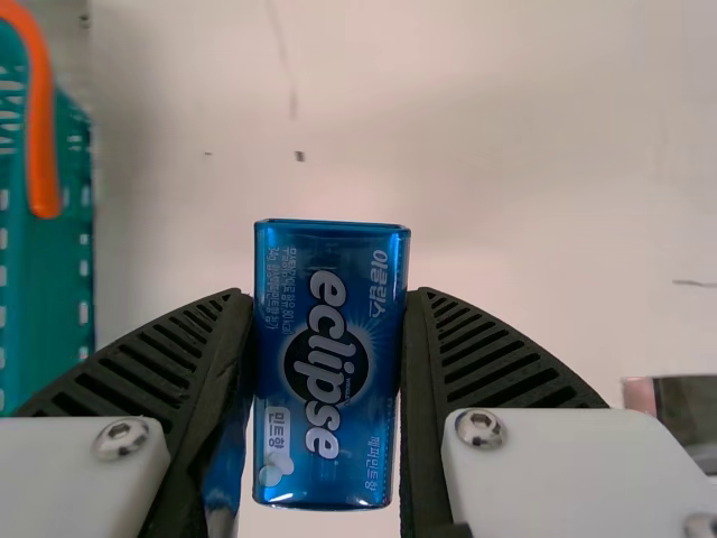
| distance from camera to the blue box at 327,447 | 111 mm. |
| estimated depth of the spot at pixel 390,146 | 267 mm. |
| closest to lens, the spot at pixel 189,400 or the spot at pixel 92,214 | The spot at pixel 189,400. |
